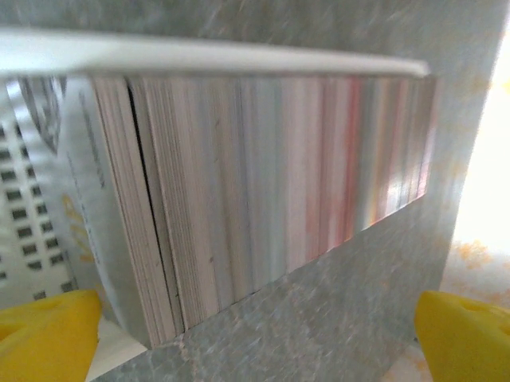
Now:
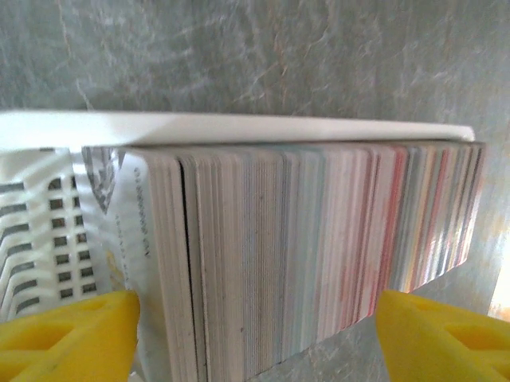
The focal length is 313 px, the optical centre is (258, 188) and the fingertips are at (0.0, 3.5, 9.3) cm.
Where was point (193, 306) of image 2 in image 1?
[158, 237]
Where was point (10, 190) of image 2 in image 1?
out of view
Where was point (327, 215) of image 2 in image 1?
[286, 144]
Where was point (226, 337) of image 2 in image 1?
[196, 267]
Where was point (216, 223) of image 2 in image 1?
[173, 149]
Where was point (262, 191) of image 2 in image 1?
[217, 116]
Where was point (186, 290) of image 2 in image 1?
[149, 219]
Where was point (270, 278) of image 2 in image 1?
[234, 208]
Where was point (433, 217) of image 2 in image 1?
[391, 149]
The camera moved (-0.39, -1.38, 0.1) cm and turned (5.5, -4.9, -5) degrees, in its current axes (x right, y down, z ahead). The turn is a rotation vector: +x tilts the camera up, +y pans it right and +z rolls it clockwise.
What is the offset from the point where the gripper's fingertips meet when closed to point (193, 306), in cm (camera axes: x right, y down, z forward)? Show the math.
In image 1: (158, 237)
Lens distortion: small
Corrected for the turn = (158, 237) rotated by (-5.5, 4.9, 5) degrees = (180, 259)
Disparity in y = 259 - 306 = -47 px
Pixels from centre = 259 - 188 = 71 px
Depth = (focal length * move down - pixels from centre * move ahead) / disparity = (313 * (-1.38) - 71 * 0.1) / (-47) = (-431.94 - 7.1) / (-47) = -439.04 / (-47) = 9.3 cm
Right of the camera = (x - centre x) * depth / focal length = (193 - 258) * 9.3 / 313 = -1.9 cm
Down from the camera = (y - centre y) * depth / focal length = (306 - 188) * 9.3 / 313 = 3.5 cm
Offset = (right, down, depth) - fingertips = (-1.9, 3.5, 9.3) - (0.0, 3.5, 9.3) = (-1.9, 0.0, 0.0) cm
Is that point where the fingertips would close? yes
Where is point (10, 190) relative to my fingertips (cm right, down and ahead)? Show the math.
In image 1: out of view, so can't triangulate
Estimated depth ~ 10.3 cm
Right of the camera = (x - centre x) * depth / focal length = (10 - 258) * 10.3 / 313 = -8.2 cm
Down from the camera = (y - centre y) * depth / focal length = (190 - 188) * 10.3 / 313 = 0.1 cm
Offset = (right, down, depth) - fingertips = (-8.2, 0.1, 10.3) - (0.0, 3.5, 9.3) = (-8.2, -3.4, 1.0) cm
Is that point where the fingertips would close? no
